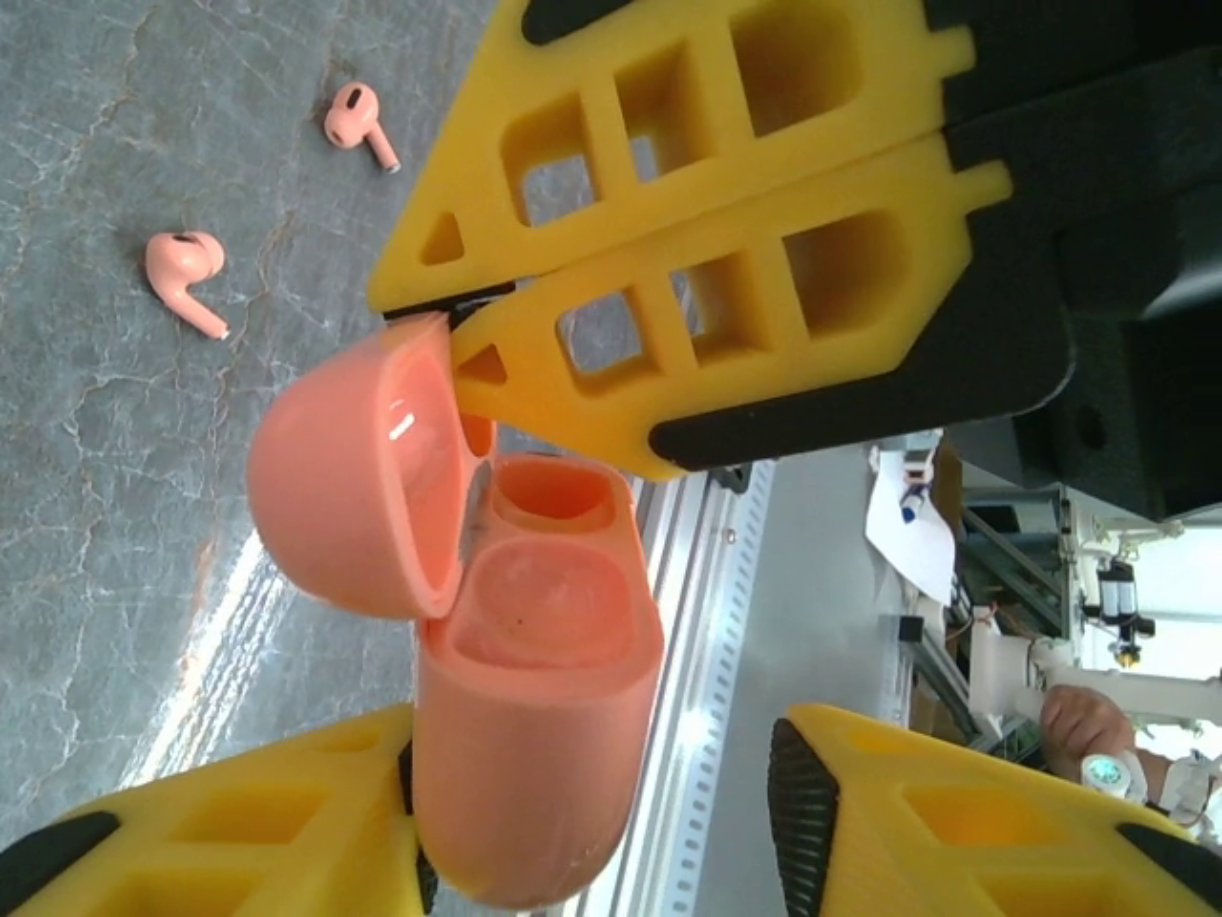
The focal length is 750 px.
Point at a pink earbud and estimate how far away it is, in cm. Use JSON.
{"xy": [350, 123], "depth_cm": 26.0}
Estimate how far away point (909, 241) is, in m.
0.065
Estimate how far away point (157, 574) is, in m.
0.211
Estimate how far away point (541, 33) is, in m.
0.069
